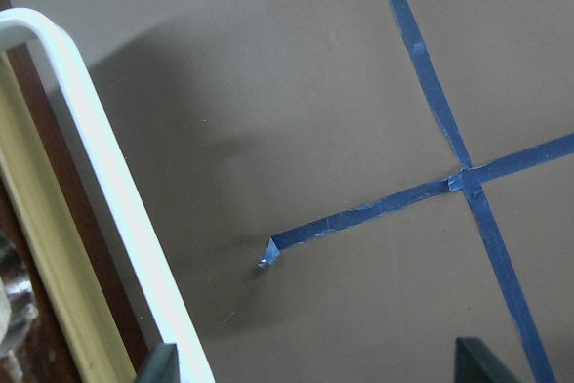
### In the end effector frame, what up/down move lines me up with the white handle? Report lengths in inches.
4.6 up

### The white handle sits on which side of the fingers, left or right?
left

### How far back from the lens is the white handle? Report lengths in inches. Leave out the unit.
6.4

